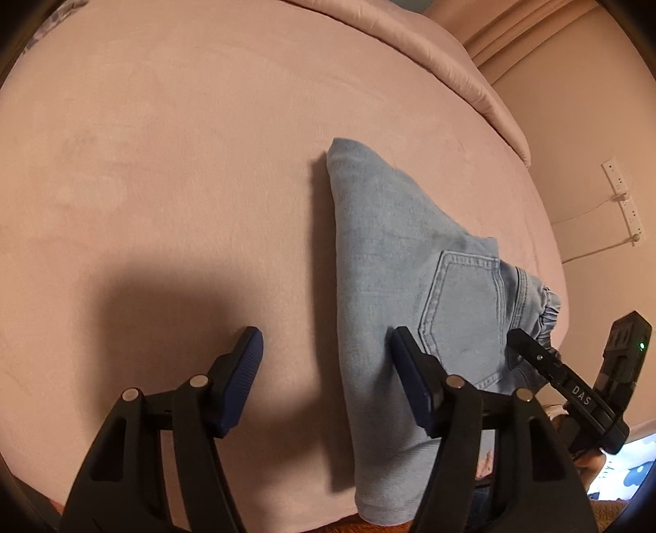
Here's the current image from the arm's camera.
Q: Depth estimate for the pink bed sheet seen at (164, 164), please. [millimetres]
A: 109 mm
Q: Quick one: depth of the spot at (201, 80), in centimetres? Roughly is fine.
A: 14 cm
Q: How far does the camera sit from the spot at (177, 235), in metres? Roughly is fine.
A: 0.10 m
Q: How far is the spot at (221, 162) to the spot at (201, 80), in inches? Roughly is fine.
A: 4 in
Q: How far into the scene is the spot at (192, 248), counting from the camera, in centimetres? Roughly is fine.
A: 11 cm
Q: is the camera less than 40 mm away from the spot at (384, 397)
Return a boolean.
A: False
